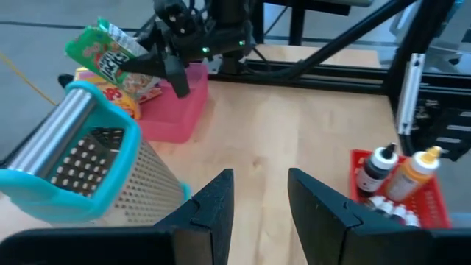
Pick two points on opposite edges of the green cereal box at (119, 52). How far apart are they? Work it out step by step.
Actual span ~ 7.6 cm
Edges: (103, 77), (130, 37)
Apparent span = sqrt((130 - 103)**2 + (77 - 37)**2) = 48 px
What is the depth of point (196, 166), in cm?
44.0
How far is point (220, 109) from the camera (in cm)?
53.1
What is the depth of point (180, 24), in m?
0.325
